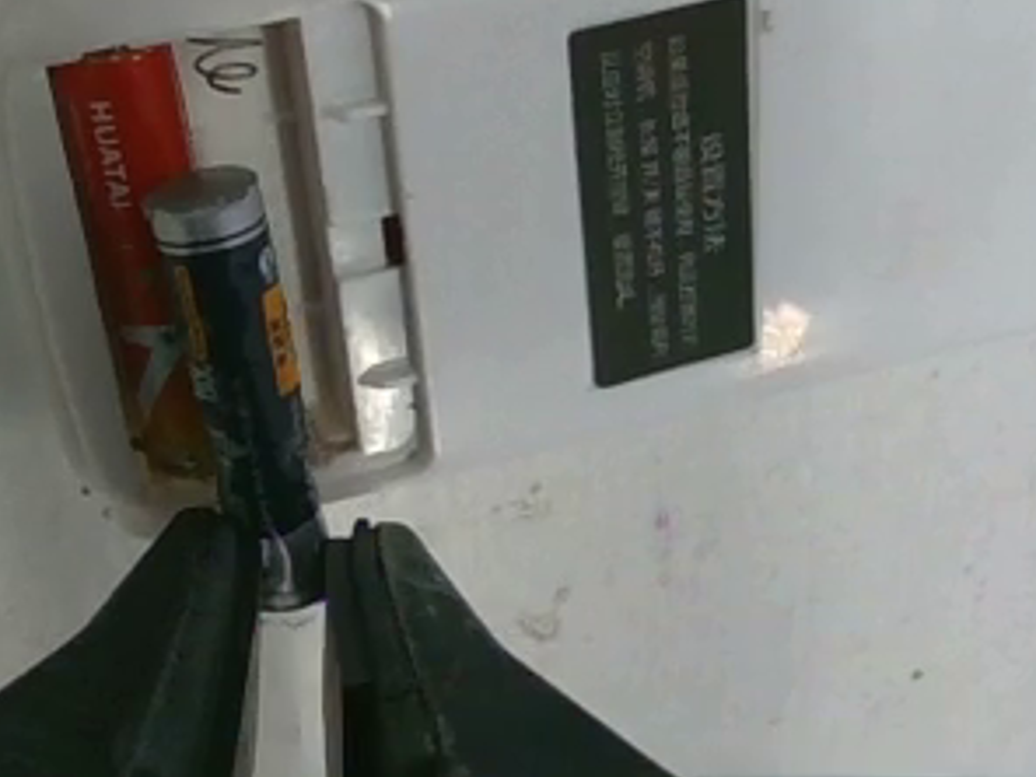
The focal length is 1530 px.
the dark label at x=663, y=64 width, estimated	0.6 inches
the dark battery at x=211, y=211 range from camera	5.0 inches
